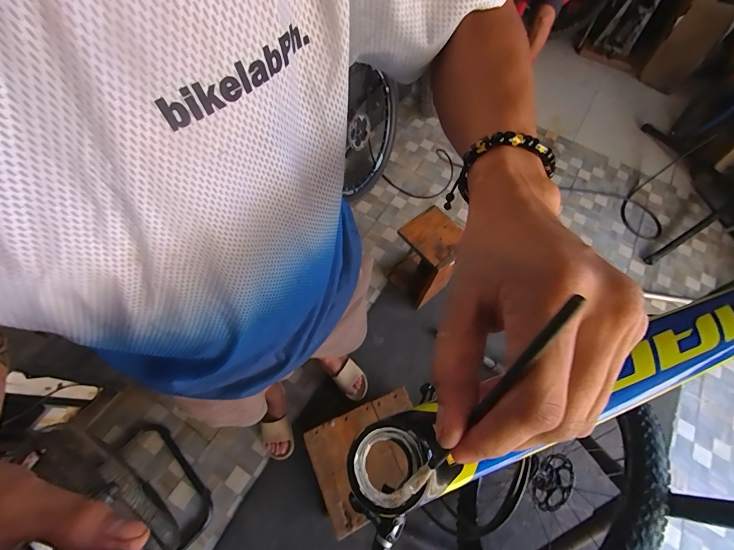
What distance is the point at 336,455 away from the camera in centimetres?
87.0

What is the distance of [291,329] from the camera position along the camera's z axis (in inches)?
15.87

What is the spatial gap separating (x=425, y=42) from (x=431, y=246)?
0.948m

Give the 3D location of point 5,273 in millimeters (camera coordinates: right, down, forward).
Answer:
(-190, -1, 174)

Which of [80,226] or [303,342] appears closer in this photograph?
[80,226]

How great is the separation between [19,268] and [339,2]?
0.747 feet

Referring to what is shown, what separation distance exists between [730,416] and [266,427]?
192.0cm

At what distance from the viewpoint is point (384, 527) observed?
56.7cm

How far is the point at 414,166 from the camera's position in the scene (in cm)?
197.6

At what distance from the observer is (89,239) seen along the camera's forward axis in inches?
7.27

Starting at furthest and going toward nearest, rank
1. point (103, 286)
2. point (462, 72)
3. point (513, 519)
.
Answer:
1. point (513, 519)
2. point (462, 72)
3. point (103, 286)

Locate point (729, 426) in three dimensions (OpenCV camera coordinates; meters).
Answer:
(1.504, 0.630, 1.378)

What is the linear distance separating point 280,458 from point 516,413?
1.311 meters

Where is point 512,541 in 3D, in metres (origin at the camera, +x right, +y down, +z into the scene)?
(0.491, 0.896, 1.117)

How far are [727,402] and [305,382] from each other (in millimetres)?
1814

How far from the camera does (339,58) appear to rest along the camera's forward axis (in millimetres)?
216

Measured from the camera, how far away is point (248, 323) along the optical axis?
0.311 m

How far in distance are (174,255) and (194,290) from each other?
0.140 ft

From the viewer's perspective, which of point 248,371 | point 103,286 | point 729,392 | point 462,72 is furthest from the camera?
point 729,392

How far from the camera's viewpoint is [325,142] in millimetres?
254

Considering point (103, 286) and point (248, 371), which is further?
point (248, 371)

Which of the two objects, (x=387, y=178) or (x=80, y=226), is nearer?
(x=80, y=226)

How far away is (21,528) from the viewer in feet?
0.503
